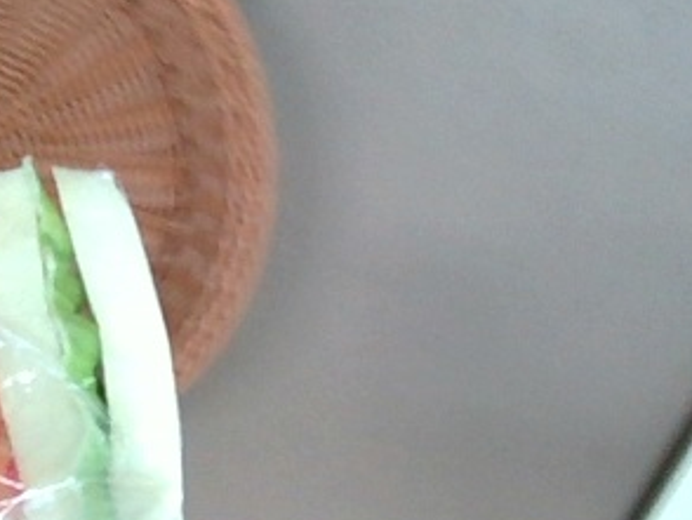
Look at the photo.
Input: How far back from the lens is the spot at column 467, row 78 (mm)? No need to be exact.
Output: Around 461 mm.
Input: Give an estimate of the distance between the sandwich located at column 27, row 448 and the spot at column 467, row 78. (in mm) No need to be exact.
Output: Around 372 mm.
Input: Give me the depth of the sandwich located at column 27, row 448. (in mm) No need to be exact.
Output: Around 121 mm.
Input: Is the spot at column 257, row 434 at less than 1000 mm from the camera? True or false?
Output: True.
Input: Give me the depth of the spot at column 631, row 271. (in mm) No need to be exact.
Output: Around 505 mm.
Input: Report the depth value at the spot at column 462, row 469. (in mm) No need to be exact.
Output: Around 532 mm.
